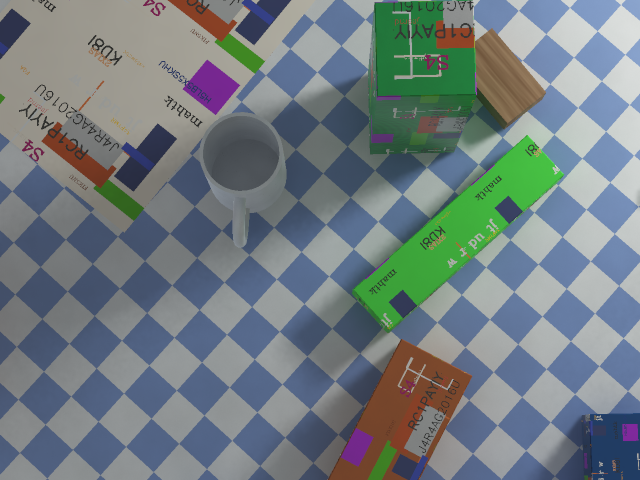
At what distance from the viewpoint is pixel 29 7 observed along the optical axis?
1357mm

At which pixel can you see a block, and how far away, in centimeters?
(503, 81), 131.7 centimeters

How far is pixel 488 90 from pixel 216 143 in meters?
0.236

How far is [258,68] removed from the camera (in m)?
1.348

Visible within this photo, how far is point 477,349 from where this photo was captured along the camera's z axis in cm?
131.2

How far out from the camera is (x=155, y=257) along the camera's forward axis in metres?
1.325

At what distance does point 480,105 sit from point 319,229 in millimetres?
177

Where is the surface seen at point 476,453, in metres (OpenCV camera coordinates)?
(0.132, 0.180, 1.300)

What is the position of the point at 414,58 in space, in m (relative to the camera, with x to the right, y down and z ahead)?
(0.069, -0.133, 1.127)

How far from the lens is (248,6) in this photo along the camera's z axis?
1356 millimetres

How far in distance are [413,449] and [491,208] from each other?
0.703ft

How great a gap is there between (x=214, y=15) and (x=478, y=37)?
0.762 feet

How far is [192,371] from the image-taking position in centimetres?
131.1

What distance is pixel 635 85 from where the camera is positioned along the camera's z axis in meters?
1.343

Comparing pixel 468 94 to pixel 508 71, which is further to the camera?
pixel 508 71

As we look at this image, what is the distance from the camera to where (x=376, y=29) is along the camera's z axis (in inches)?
44.50

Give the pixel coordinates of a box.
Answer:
(457, 234)

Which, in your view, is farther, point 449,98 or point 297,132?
point 297,132
